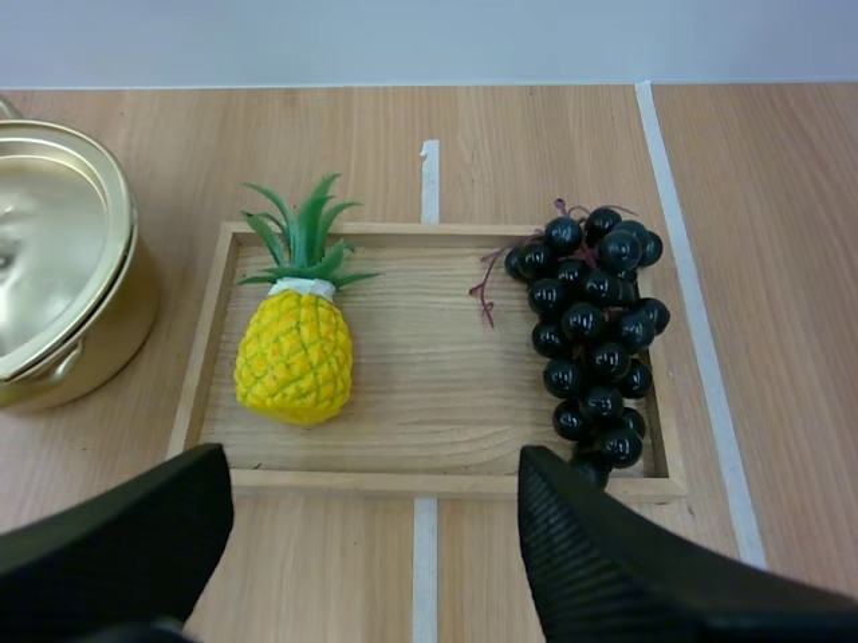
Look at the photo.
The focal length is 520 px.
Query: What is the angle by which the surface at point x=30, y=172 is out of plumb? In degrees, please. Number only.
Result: 86
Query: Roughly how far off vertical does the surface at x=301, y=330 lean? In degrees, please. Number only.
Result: 70
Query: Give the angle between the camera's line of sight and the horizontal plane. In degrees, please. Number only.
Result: 64
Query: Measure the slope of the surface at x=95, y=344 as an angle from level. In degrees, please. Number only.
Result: 71
